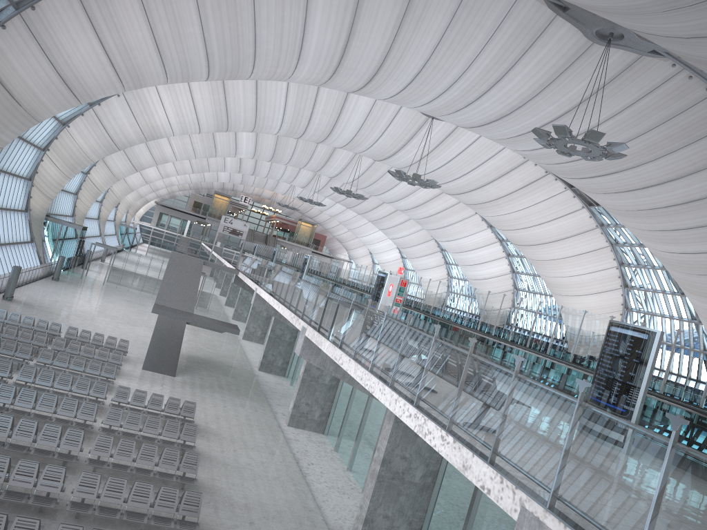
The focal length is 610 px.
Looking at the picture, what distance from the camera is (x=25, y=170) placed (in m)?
40.2

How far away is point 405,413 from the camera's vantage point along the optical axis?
7831 millimetres

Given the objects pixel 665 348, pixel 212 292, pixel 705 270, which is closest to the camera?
pixel 665 348

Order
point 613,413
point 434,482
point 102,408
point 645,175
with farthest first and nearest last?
point 645,175
point 102,408
point 434,482
point 613,413

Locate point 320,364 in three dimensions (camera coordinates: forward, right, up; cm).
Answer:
(1435, -77, -234)

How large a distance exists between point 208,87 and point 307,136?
10048 millimetres

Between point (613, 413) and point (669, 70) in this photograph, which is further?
point (669, 70)

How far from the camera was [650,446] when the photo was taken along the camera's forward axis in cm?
407

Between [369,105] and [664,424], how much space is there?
42.3m

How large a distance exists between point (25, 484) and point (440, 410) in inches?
375

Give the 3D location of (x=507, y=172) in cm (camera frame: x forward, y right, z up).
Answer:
(4844, 1215, 729)

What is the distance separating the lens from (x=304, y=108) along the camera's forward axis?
45071 mm

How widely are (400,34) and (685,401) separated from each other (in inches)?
832

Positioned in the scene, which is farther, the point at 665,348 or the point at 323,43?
the point at 323,43

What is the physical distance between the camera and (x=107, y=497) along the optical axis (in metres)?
13.1

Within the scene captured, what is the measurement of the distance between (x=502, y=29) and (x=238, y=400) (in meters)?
19.7

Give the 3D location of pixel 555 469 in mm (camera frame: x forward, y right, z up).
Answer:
(4869, 1606, -1628)

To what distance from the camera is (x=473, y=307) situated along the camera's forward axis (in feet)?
66.2

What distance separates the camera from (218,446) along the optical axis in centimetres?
1938

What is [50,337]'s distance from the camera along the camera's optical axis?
25298 millimetres

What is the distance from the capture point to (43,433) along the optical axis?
47.6 ft

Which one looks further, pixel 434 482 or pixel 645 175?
pixel 645 175

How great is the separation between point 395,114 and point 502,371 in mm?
40901
